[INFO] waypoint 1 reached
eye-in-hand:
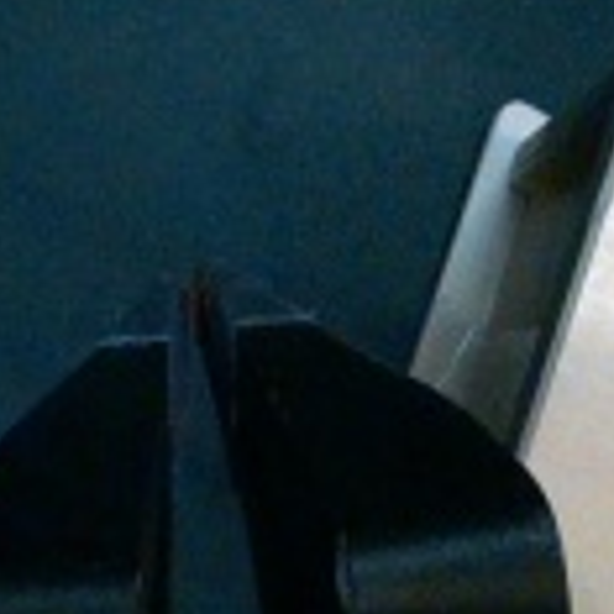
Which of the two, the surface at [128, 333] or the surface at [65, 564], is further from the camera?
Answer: the surface at [128, 333]
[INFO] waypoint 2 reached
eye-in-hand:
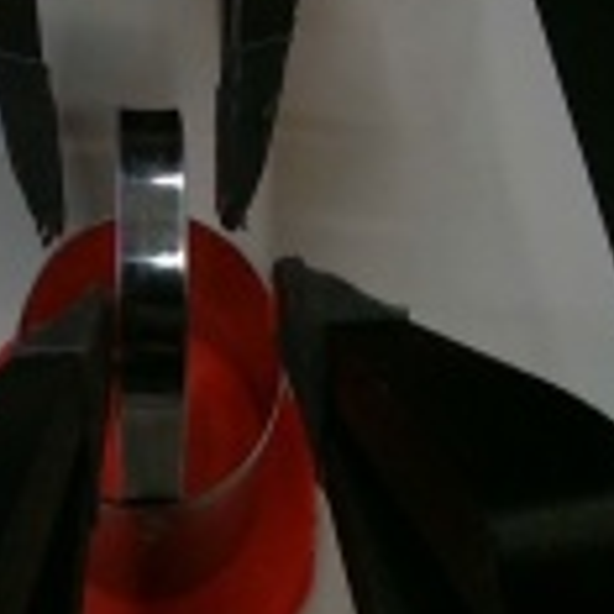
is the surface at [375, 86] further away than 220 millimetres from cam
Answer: yes
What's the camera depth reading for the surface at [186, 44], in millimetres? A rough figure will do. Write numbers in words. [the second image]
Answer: two hundred eighty-three millimetres
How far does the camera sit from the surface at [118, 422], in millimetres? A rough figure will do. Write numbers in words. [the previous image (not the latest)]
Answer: ninety-three millimetres
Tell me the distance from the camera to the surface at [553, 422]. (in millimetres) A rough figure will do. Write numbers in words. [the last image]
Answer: ninety-two millimetres
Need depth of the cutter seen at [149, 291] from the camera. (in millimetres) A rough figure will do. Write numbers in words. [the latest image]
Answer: one hundred thirty millimetres
